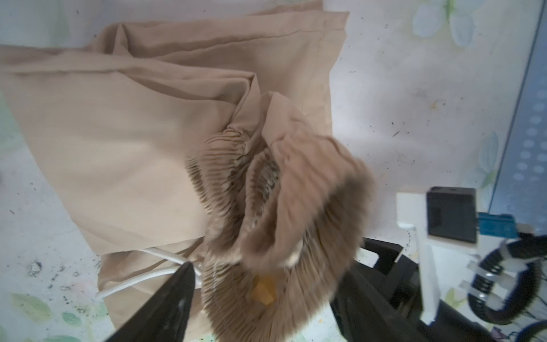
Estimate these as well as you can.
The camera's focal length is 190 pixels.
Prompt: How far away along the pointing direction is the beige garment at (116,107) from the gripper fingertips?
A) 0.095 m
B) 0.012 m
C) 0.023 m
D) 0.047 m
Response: A

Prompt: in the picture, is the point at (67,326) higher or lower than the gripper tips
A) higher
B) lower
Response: B

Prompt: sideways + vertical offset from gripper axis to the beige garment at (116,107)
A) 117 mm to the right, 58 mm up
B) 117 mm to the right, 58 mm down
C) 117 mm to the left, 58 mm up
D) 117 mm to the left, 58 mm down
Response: C

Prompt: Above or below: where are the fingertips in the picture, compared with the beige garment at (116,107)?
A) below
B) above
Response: A

